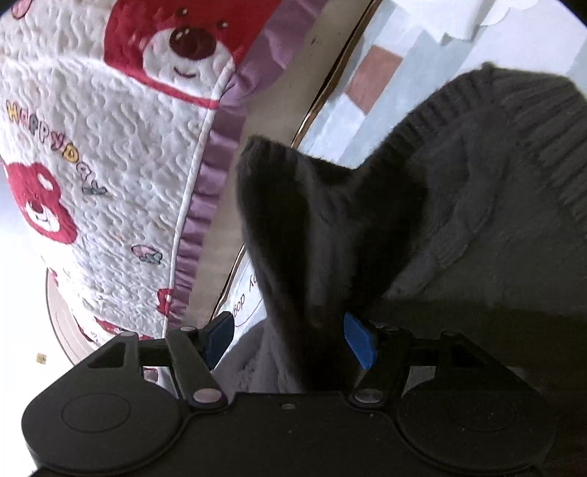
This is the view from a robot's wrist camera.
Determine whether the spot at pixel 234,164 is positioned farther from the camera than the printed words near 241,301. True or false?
False

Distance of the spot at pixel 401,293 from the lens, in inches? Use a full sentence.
The spot at pixel 401,293 sits 5.6 inches from the camera.

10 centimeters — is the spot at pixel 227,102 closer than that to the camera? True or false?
False

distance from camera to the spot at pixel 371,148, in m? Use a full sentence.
In camera coordinates, the spot at pixel 371,148 has a depth of 0.214 meters.

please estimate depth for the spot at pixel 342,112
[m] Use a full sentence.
The camera is separated from the spot at pixel 342,112 by 0.259 meters.

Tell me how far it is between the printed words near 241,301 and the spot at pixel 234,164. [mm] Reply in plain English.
Straight-line distance, the printed words near 241,301 to the spot at pixel 234,164: 254 millimeters.

